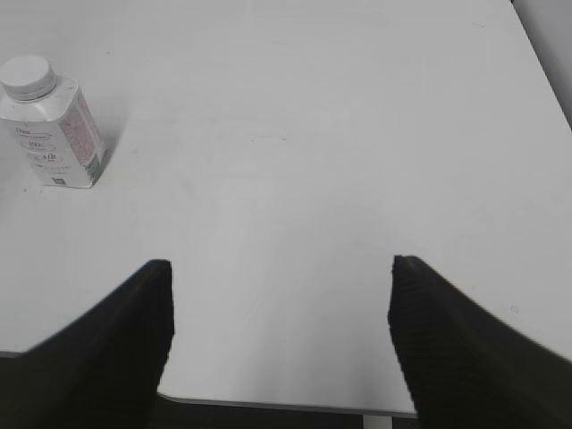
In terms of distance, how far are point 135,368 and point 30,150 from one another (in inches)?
14.25

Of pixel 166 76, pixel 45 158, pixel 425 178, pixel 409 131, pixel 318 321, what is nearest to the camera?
pixel 318 321

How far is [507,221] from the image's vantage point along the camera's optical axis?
422mm

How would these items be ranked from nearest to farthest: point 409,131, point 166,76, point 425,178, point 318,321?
point 318,321 → point 425,178 → point 409,131 → point 166,76

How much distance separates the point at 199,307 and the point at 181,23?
0.421 m

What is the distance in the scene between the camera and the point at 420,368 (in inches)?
4.00

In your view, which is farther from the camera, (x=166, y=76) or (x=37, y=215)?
(x=166, y=76)

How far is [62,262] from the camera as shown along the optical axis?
0.389 meters

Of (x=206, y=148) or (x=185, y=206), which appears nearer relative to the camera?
(x=185, y=206)

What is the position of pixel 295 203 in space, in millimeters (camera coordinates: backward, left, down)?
(-432, -7, 5)

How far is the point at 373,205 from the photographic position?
431mm

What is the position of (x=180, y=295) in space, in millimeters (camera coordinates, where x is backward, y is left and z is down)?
(-371, 91, 82)

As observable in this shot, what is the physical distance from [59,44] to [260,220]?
0.389 metres

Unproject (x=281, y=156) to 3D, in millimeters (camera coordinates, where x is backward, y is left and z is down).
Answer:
(-468, 7, -44)

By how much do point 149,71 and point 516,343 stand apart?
1.805ft

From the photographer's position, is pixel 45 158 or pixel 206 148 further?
pixel 206 148

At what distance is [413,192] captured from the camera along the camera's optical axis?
1.447 ft

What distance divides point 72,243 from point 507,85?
1.697ft

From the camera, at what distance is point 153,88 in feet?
1.742

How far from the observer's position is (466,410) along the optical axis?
7.8cm

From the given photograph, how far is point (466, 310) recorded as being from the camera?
3.51 inches

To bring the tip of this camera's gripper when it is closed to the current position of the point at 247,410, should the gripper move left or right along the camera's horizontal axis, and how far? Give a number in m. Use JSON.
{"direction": "left", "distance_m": 0.029}

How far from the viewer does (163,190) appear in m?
0.439

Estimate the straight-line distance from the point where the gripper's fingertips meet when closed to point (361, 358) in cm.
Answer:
24.9

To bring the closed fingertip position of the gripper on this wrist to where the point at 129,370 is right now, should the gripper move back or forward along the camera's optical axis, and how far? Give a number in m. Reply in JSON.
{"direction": "back", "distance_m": 0.031}

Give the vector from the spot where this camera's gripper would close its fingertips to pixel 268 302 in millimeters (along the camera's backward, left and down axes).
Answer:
(-248, 15, 62)

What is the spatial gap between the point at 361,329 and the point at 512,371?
299 mm
